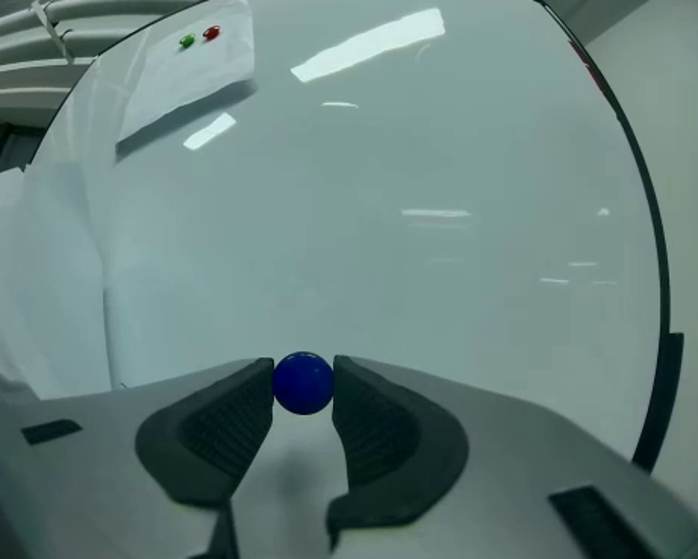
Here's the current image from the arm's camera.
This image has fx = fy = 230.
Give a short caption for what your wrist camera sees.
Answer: Gripper holding a round blue object by a whiteboard
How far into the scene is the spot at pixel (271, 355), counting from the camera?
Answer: Approximately 14.0 cm.
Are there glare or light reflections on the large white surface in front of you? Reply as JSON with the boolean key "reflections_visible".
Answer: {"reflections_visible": true}
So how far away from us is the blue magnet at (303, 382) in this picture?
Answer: 10.1 cm, roughly.
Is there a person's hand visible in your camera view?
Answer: No, there isn't.
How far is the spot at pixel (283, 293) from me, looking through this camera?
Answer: I'd estimate 14.3 cm.
